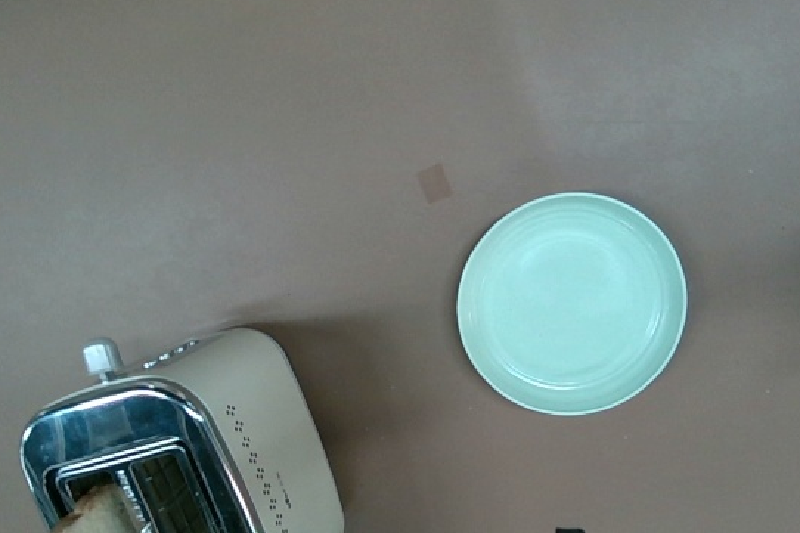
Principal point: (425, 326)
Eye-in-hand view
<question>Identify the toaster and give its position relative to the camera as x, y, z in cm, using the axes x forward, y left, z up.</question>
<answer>(38.4, 15.0, -7.0)</answer>
